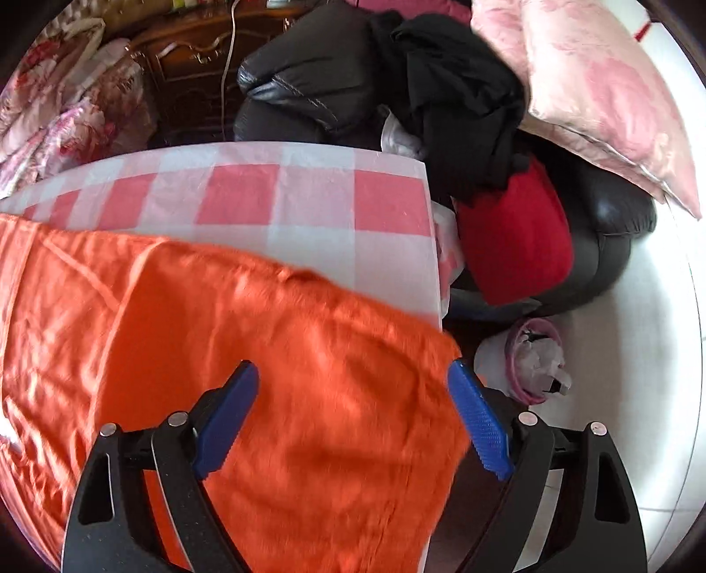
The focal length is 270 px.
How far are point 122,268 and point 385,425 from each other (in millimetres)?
199

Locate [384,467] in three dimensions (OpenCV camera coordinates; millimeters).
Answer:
(16, 93, 122)

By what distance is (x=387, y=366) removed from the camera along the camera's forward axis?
136 millimetres

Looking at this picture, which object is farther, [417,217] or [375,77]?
[375,77]

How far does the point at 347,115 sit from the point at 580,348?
0.819 metres

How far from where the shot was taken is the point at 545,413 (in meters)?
0.664

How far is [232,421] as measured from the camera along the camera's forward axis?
0.274ft

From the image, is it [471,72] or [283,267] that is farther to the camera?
[471,72]

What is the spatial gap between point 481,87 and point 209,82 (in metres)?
0.750

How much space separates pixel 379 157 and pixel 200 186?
14.4 cm

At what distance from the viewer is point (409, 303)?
0.559 ft

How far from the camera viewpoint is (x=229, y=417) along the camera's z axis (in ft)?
0.268

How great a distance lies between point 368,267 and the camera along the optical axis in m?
0.173

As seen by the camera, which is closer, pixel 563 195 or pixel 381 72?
pixel 381 72

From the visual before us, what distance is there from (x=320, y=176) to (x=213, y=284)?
0.109m

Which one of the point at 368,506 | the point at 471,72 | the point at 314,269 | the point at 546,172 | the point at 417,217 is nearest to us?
the point at 368,506

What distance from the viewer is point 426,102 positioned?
0.953ft

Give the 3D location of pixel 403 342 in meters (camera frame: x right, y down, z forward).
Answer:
(0.025, 0.027, 0.141)

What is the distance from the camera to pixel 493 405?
3.00 inches

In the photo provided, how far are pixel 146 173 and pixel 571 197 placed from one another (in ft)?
2.263

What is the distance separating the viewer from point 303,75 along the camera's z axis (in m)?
0.257

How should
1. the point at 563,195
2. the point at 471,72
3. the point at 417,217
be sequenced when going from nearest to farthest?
the point at 417,217 → the point at 471,72 → the point at 563,195

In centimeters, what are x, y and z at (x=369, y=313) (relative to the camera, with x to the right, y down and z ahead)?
(0.8, 1.1, 14.5)
